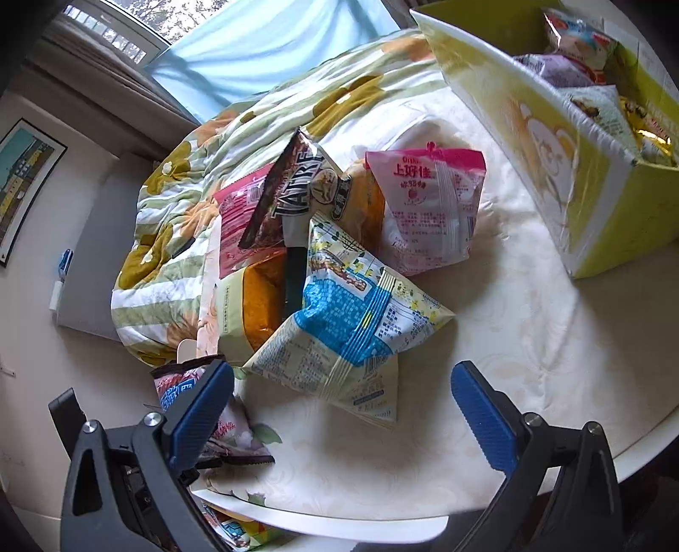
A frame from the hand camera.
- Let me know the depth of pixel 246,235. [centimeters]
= 21.1
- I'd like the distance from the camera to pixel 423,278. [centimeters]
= 19.5
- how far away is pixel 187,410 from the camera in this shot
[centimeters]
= 7.2
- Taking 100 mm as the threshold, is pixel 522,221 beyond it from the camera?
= yep
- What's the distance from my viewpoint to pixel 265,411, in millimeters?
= 220
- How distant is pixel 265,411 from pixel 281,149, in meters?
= 0.719
